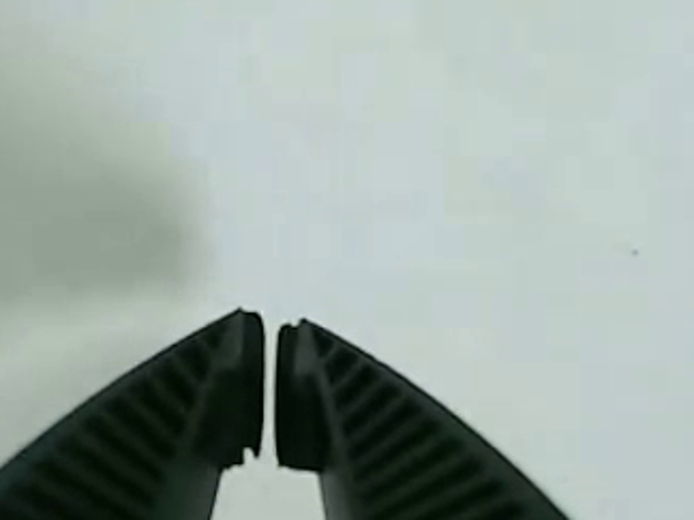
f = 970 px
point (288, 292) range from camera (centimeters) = 14.3
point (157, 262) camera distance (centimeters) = 13.5
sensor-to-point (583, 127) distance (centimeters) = 14.8
